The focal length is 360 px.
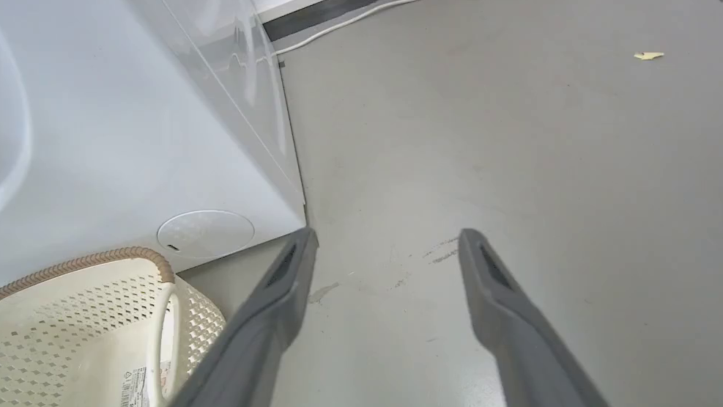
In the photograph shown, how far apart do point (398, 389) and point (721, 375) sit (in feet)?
1.156

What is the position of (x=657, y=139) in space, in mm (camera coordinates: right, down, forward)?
(429, -93, 512)

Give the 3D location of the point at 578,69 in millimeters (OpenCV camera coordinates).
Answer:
(364, -225, 615)

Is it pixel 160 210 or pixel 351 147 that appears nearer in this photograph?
pixel 160 210

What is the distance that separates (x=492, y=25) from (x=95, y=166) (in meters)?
0.688

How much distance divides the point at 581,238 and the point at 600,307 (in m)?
0.096

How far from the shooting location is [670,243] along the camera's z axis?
0.430m

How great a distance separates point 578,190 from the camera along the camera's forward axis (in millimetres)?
503

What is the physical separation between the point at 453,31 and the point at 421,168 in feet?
1.054

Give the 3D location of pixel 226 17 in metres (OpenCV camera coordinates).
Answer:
(-0.189, -0.258, 0.546)

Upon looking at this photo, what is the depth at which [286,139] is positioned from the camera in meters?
0.634

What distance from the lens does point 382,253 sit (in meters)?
0.529

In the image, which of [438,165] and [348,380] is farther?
[438,165]

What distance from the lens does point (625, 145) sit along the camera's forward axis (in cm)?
52.1

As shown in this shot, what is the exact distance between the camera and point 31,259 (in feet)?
1.440

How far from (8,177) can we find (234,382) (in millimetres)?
439

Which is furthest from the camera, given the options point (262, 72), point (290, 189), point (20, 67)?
point (262, 72)

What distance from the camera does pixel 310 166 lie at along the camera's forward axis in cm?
65.1

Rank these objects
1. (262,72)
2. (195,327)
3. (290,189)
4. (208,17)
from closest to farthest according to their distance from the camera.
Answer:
(195,327) → (208,17) → (290,189) → (262,72)

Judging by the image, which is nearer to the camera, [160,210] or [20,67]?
[20,67]

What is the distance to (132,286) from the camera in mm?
466

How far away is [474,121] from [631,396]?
444 millimetres

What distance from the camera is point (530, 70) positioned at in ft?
2.094
